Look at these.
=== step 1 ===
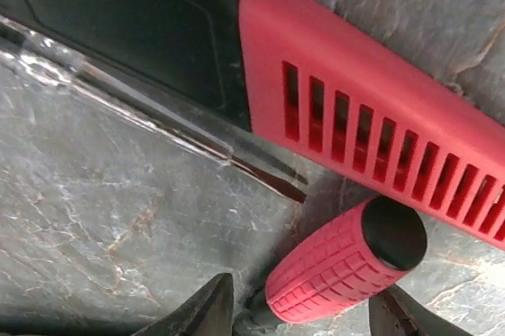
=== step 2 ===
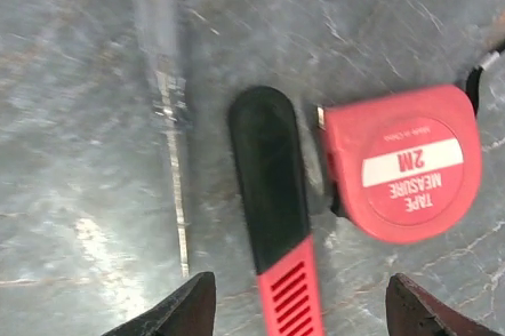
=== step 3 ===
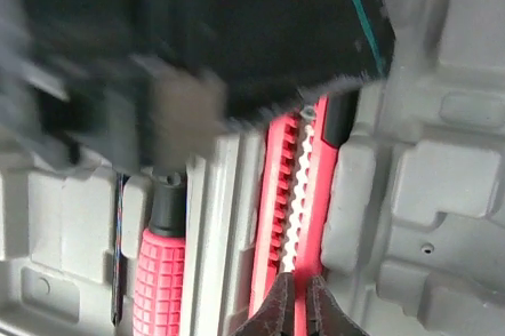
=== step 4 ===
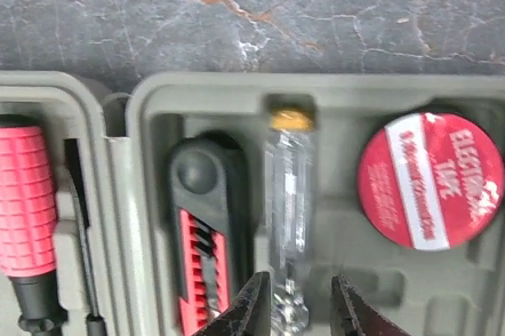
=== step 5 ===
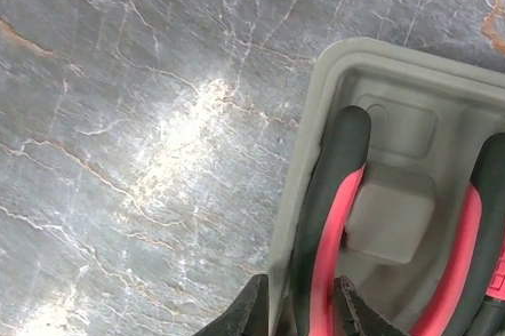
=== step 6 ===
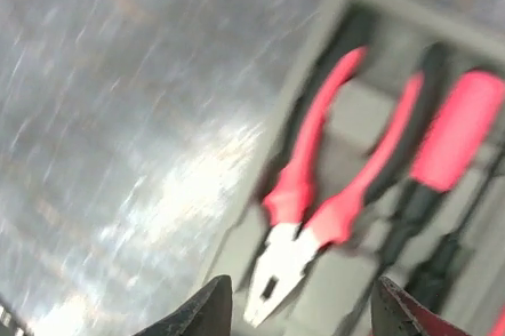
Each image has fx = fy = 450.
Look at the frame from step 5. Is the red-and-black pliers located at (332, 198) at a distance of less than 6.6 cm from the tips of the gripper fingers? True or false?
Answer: True
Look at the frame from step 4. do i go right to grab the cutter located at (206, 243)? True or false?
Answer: False
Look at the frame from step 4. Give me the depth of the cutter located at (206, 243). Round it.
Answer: 15 cm
